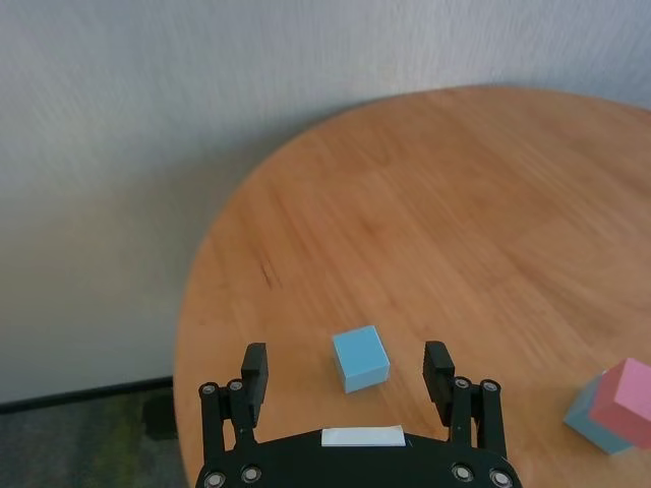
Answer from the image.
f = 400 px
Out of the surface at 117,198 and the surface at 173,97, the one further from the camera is the surface at 117,198.
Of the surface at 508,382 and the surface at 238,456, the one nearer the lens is the surface at 238,456.
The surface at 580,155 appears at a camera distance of 16.2in.
